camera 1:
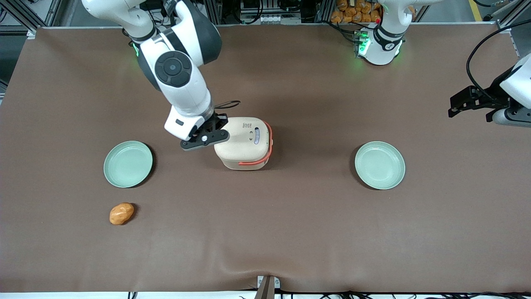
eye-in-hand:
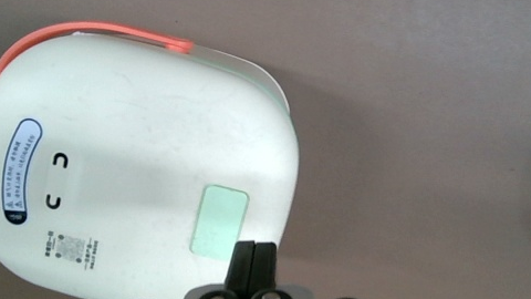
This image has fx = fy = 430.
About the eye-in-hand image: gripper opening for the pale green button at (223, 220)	2.7 cm.
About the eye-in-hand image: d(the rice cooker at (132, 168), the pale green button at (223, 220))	5.9 cm.
